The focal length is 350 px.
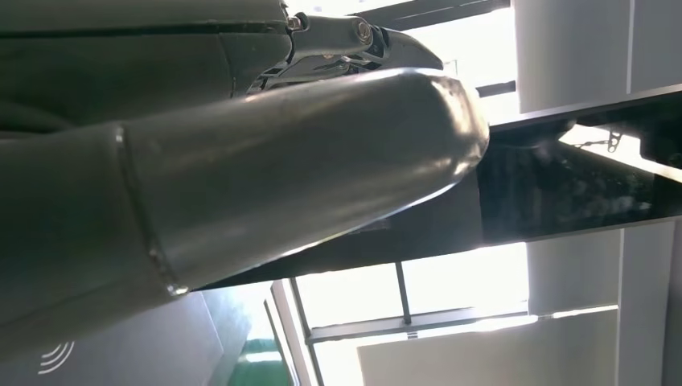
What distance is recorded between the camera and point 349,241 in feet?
1.389

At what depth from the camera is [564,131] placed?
0.363 meters

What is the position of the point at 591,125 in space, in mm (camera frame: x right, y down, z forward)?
(259, -73, 358)

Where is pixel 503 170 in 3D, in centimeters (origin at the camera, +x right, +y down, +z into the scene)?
(17.6, -2.8, 37.9)

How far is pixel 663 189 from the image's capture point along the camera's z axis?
1.211 ft

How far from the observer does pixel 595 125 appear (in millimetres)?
358

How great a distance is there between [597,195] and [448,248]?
17.1 cm

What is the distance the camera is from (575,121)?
359mm

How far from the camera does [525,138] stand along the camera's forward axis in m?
0.368

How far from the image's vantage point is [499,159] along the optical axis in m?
0.376

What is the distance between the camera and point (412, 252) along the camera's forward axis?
0.419 metres

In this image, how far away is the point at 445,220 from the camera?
402 millimetres

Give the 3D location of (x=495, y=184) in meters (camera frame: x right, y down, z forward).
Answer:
(0.169, -0.012, 0.385)
